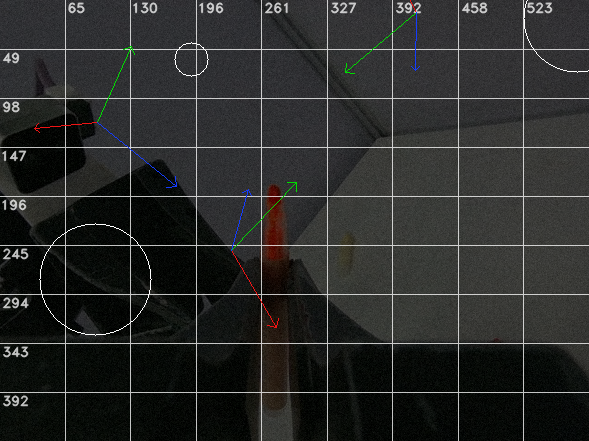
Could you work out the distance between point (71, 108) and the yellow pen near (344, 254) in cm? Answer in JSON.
{"result_cm": 53.4}
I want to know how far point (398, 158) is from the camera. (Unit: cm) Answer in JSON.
{"result_cm": 80.4}
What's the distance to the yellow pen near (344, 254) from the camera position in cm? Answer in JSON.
{"result_cm": 68.9}
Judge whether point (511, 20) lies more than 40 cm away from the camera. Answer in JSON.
{"result": true}
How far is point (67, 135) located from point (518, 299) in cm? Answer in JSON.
{"result_cm": 43.6}
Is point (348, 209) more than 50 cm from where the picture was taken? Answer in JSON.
{"result": true}
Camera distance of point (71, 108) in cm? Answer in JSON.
{"result_cm": 21.3}
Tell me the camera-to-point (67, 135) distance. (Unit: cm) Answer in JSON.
{"result_cm": 21.3}
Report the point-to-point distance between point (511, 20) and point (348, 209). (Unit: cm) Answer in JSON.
{"result_cm": 40.5}
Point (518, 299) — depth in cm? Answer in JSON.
{"result_cm": 42.3}
